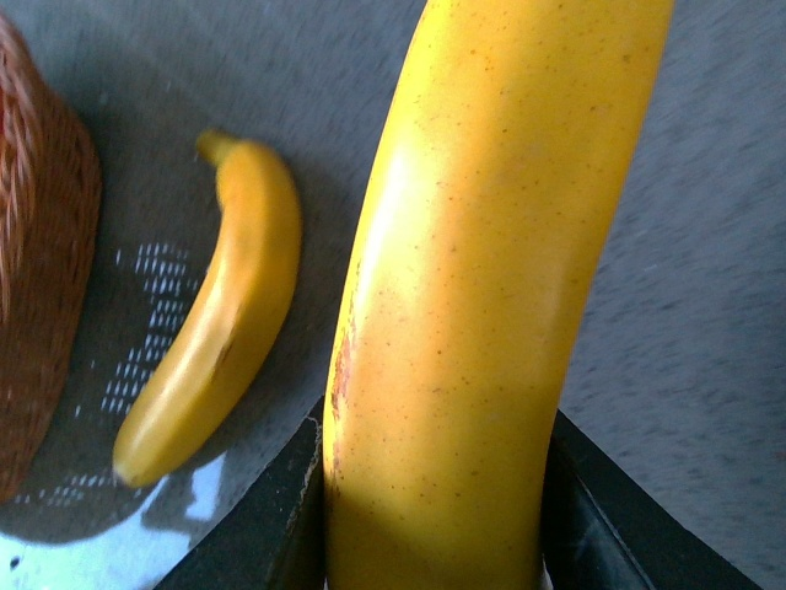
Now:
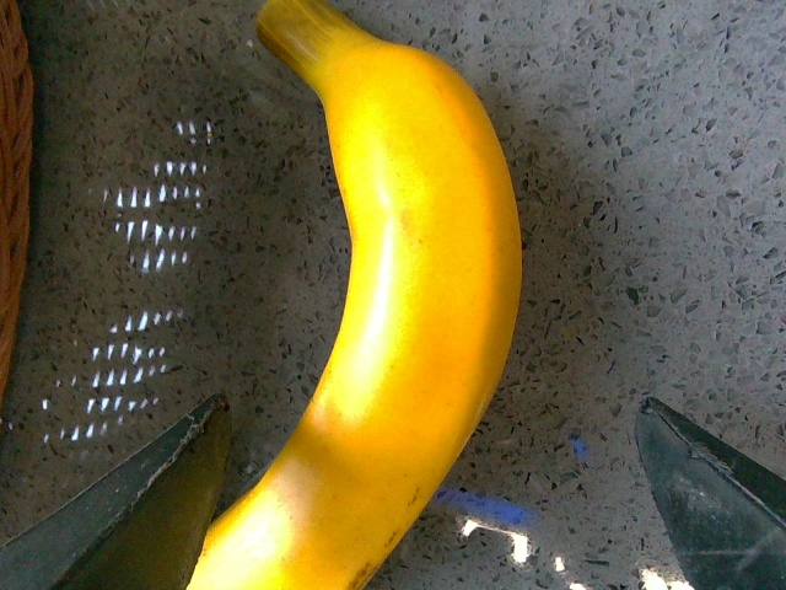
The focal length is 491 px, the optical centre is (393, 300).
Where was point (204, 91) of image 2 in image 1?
[175, 180]
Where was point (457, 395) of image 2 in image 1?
[253, 261]
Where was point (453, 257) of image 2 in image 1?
[249, 208]
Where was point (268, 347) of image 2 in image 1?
hidden
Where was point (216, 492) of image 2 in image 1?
on the gripper
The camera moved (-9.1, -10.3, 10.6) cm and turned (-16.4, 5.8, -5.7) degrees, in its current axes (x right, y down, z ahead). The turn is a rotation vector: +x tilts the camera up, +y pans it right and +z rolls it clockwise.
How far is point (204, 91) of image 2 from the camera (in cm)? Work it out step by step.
Same point in image 1: (175, 180)
Lens distortion: small
Without the rotation = (175, 180) rotated by (16.4, -5.8, 5.7) degrees = (101, -27)
Shift in y = -27 - 91 = -118 px
Pixels from centre = -27 - 300 = -327 px
Depth = (focal length * move down - pixels from centre * move ahead) / shift = (491 * (-10.3) - (-327) * 10.6) / (-118) = (-5057.3 - (-3466.2)) / (-118) = -1591.1 / (-118) = 13.5 cm
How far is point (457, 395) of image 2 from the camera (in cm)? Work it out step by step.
Same point in image 1: (253, 261)
Lens distortion: small
Without the rotation = (253, 261) rotated by (16.4, -5.8, 5.7) degrees = (197, 89)
Shift in y = 89 - 395 = -306 px
Pixels from centre = 89 - 300 = -211 px
Depth = (focal length * move down - pixels from centre * move ahead) / shift = (491 * (-10.3) - (-211) * 10.6) / (-306) = (-5057.3 - (-2236.6)) / (-306) = -2820.7 / (-306) = 9.2 cm
